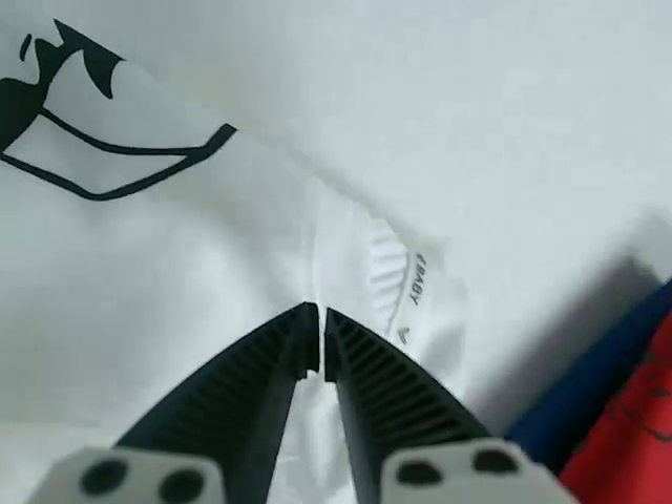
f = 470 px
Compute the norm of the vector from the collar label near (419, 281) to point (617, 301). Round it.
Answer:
0.09m
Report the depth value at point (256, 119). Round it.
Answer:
0.17m
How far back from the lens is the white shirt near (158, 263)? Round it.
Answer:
0.17m
